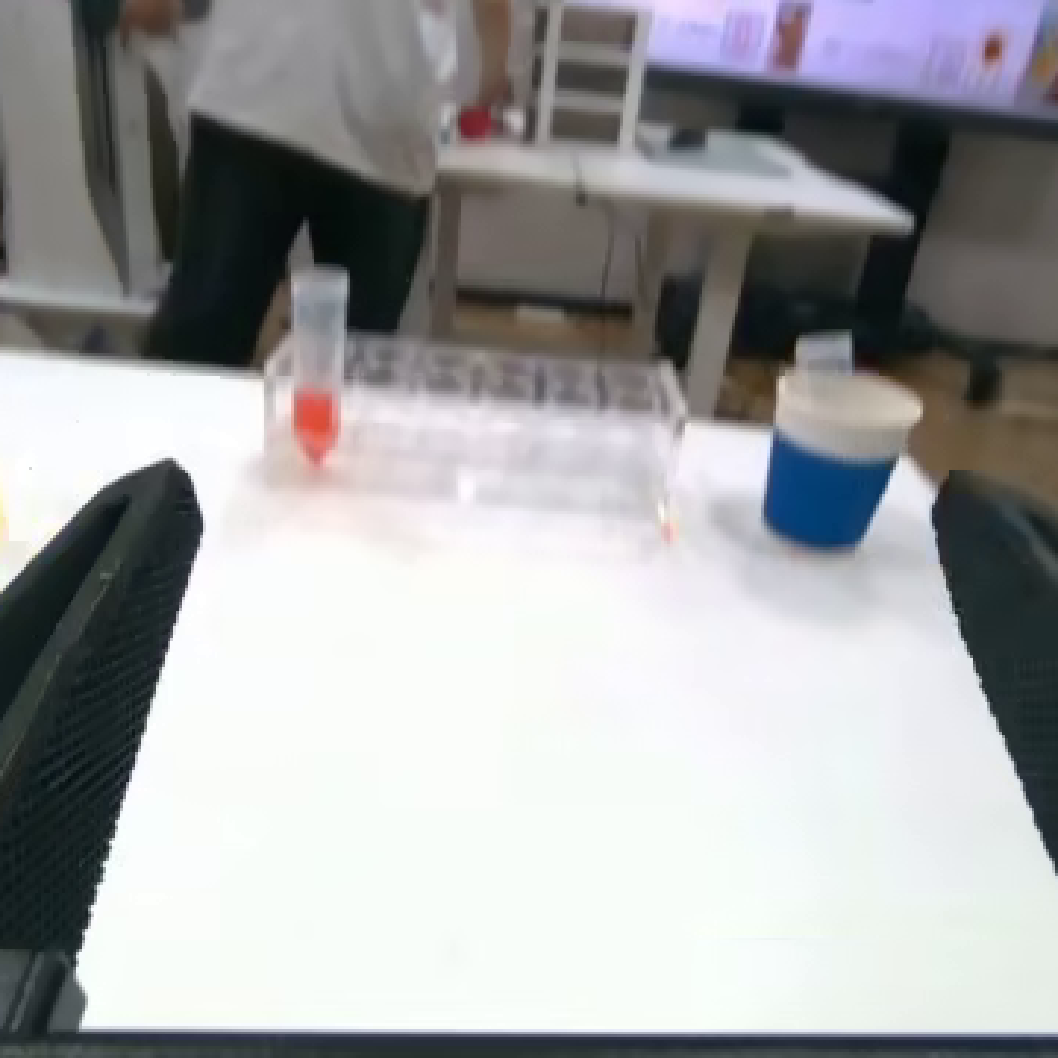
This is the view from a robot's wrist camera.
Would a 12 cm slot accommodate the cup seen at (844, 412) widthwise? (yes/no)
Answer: Yes
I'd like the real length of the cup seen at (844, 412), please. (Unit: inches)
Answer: About 3.9 in.
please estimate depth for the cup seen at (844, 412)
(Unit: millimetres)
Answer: Somewhere near 550 mm.
